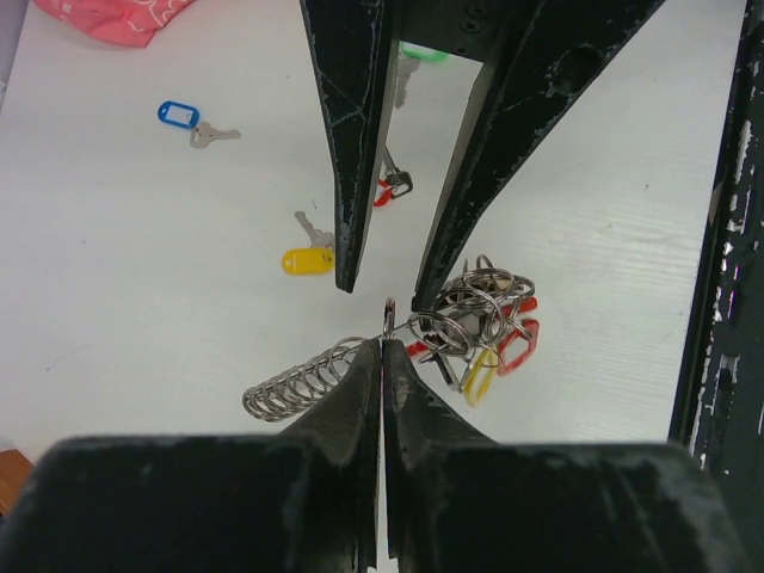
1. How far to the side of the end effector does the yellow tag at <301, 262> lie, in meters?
0.072 meters left.
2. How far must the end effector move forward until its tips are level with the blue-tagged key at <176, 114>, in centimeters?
About 33.8 centimeters.
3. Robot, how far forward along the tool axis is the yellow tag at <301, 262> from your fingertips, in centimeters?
About 19.4 centimeters.
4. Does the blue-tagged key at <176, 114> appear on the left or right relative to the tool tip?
Left.
